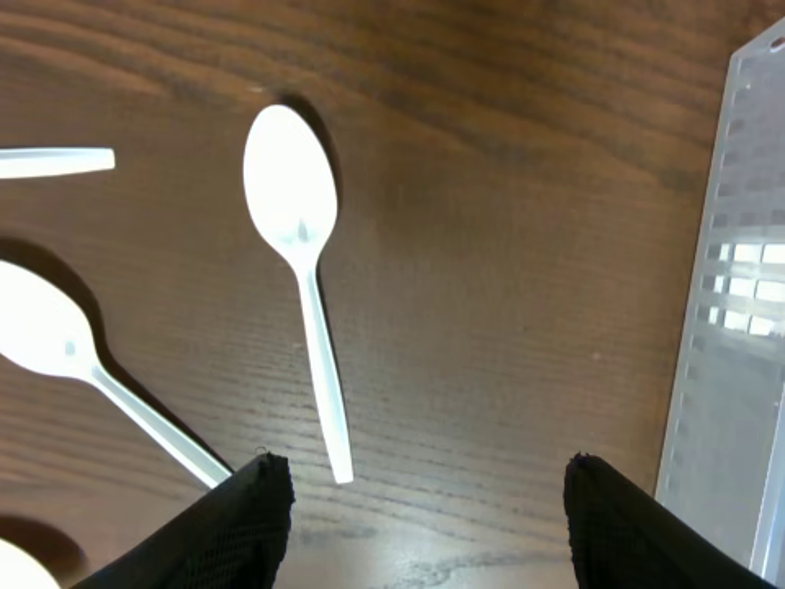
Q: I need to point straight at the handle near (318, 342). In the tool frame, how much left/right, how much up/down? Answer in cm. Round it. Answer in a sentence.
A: Aligning the claw with the handle near (318, 342) in the tool frame takes 5 centimeters left and 5 centimeters down.
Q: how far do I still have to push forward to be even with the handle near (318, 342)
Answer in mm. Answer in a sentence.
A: The approach-axis offset between the TCP and the handle near (318, 342) is 136 millimeters.
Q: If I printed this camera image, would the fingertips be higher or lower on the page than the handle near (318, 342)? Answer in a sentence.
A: In the camera image, the fingertips appear lower than the handle near (318, 342).
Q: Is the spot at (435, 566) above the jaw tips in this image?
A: No.
